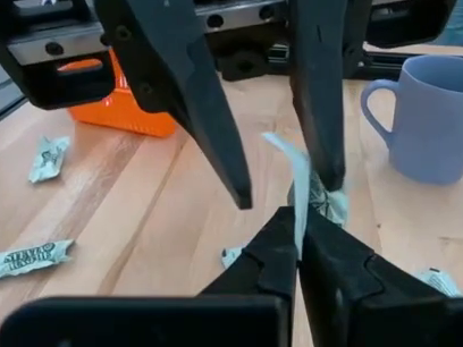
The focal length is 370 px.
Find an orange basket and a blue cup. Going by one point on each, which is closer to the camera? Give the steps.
Orange basket: at (116, 112), depth ~ 39.2 cm
Blue cup: at (434, 154), depth ~ 32.3 cm
Comparison: 32.3 < 39.2
Closer to the camera: blue cup
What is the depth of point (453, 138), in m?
0.308
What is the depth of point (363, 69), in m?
0.531
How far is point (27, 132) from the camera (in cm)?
40.9
